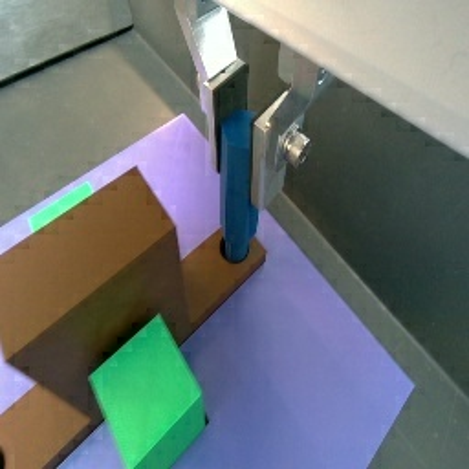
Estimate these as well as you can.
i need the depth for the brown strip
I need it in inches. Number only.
6.8
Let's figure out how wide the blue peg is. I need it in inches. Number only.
0.6
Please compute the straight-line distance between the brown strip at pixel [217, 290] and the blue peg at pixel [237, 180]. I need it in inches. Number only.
2.2
